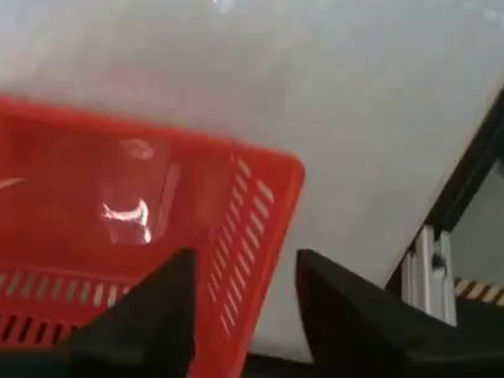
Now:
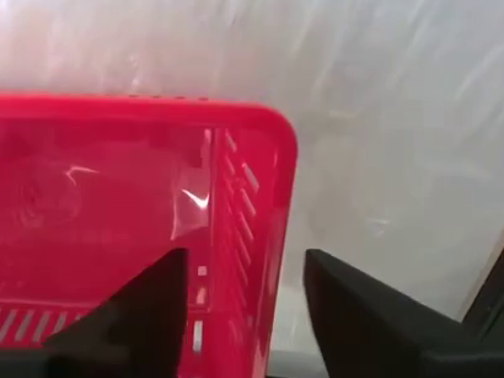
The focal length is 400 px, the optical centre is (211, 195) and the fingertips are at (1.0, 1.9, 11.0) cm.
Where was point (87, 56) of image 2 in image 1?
[152, 92]
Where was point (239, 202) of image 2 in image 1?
[247, 210]
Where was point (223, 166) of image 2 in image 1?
[233, 183]
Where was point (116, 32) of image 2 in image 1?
[177, 80]
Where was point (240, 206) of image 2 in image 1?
[248, 213]
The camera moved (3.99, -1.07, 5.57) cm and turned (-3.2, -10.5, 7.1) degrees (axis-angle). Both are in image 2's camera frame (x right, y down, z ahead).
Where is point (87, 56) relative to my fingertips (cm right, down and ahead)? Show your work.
Same point in image 1: (152, 92)
Lens distortion: small
Without the rotation = (152, 92) rotated by (3.2, 10.5, -7.1) degrees = (212, 73)
Disparity in x = 212 - 87 = 125 px
Pixels from centre = 212 - 211 = 1 px
Depth = (focal length · move right - pixels from centre · move ahead) / disparity = (400 · 3.99 - 1 · 5.57) / 125 = (1596 - 5.57) / 125 = 1590.43 / 125 = 12.7 cm
Right of the camera = (x - centre x) · depth / focal length = (87 - 211) · 12.7 / 400 = -3.9 cm
Down from the camera = (y - centre y) · depth / focal length = (56 - 195) · 12.7 / 400 = -4.4 cm
Offset = (right, down, depth) - fingertips = (-3.9, -4.4, 12.7) - (1.0, 1.9, 11.0) = (-4.9, -6.3, 1.7) cm
Between the fingers? no
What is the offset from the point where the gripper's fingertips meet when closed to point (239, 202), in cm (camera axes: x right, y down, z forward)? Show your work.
Same point in image 1: (247, 210)
Lens distortion: small
Without the rotation = (247, 210) rotated by (3.2, 10.5, -7.1) degrees = (323, 178)
Disparity in x = 323 - 239 = 84 px
Pixels from centre = 323 - 211 = 112 px
Depth = (focal length · move right - pixels from centre · move ahead) / disparity = (400 · 3.99 - 112 · 5.57) / 84 = (1596 - 623.84) / 84 = 972.16 / 84 = 11.6 cm
Right of the camera = (x - centre x) · depth / focal length = (239 - 211) · 11.6 / 400 = 0.8 cm
Down from the camera = (y - centre y) · depth / focal length = (202 - 195) · 11.6 / 400 = 0.2 cm
Offset = (right, down, depth) - fingertips = (0.8, 0.2, 11.6) - (1.0, 1.9, 11.0) = (-0.2, -1.7, 0.6) cm
Between the fingers? maybe
